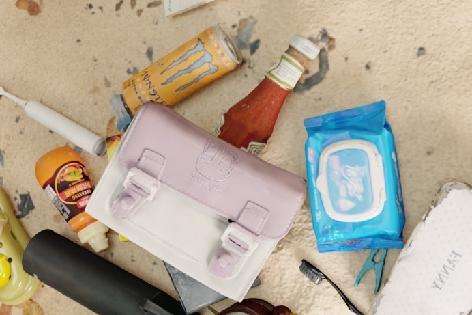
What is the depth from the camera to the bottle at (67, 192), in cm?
83.7
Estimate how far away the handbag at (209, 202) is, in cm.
67.8
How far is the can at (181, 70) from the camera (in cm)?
77.1
